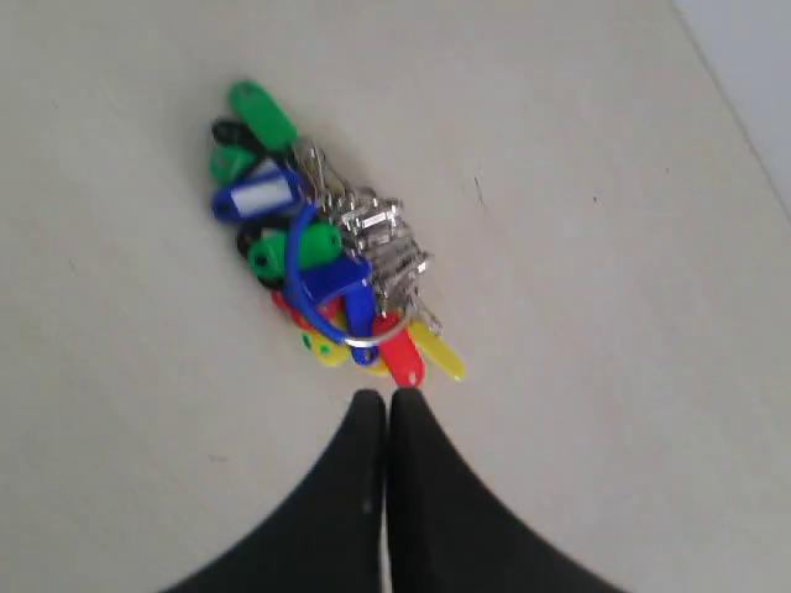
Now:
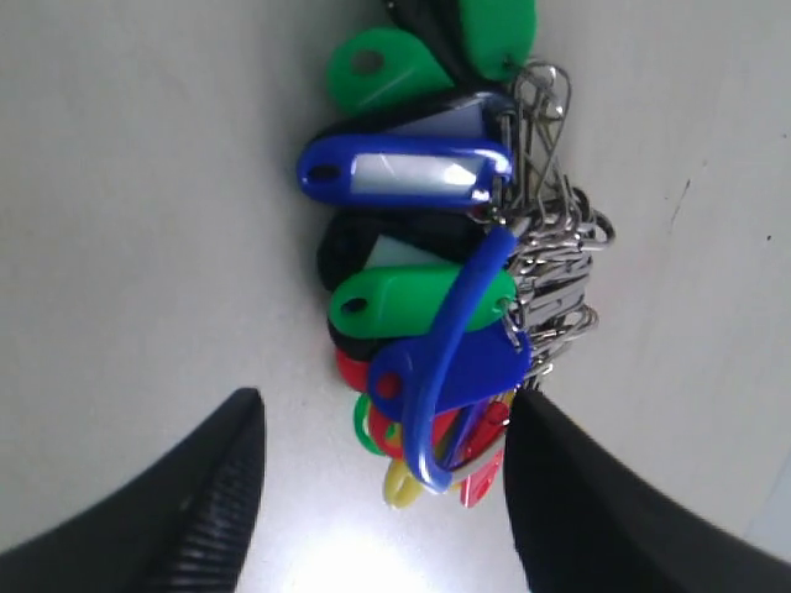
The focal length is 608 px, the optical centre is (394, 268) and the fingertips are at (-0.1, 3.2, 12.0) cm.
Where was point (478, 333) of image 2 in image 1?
[333, 261]
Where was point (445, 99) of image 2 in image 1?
[257, 162]
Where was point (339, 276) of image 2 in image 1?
[249, 251]
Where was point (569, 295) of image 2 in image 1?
[401, 243]
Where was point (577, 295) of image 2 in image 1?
[411, 245]
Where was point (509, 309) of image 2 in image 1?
[348, 247]
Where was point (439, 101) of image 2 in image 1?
[255, 164]
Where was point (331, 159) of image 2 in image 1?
[223, 201]
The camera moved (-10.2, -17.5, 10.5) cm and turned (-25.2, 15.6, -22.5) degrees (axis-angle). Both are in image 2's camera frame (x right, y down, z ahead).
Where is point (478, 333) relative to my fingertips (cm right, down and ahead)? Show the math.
Match in image 1: (333, 261)
Lens distortion: small
With the camera's turn undone = (333, 261) rotated by (25.2, -15.6, 22.5) degrees = (208, -98)
Parallax in y = -98 - 333 = -431 px
Pixels from centre = -98 - 268 = -366 px
Depth = (focal length * move down - pixels from centre * move ahead) / parallax = (608 * (-17.5) - (-366) * 10.5) / (-431) = (-10640 - (-3843)) / (-431) = -6797 / (-431) = 15.8 cm
Right of the camera = (x - centre x) * depth / focal length = (478 - 394) * 15.8 / 608 = 2.2 cm
Down from the camera = (y - centre y) * depth / focal length = (333 - 268) * 15.8 / 608 = 1.7 cm
Offset = (right, down, depth) - fingertips = (2.2, 1.7, 15.8) - (-0.1, 3.2, 12.0) = (2.3, -1.5, 3.8) cm
Would closing now pinch that exact spot? no
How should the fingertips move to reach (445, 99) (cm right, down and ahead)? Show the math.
Match in image 1: (257, 162)
Lens distortion: small
With the camera's turn undone = (257, 162) rotated by (25.2, -15.6, 22.5) degrees = (148, -293)
Parallax in y = -293 - 99 = -392 px
Pixels from centre = -293 - 268 = -561 px
Depth = (focal length * move down - pixels from centre * move ahead) / parallax = (608 * (-17.5) - (-561) * 10.5) / (-392) = (-10640 - (-5890.5)) / (-392) = -4749.5 / (-392) = 12.1 cm
Right of the camera = (x - centre x) * depth / focal length = (445 - 394) * 12.1 / 608 = 1.0 cm
Down from the camera = (y - centre y) * depth / focal length = (99 - 268) * 12.1 / 608 = -3.4 cm
Offset = (right, down, depth) - fingertips = (1.0, -3.4, 12.1) - (-0.1, 3.2, 12.0) = (1.1, -6.6, 0.1) cm
Would closing now pinch that exact spot? no
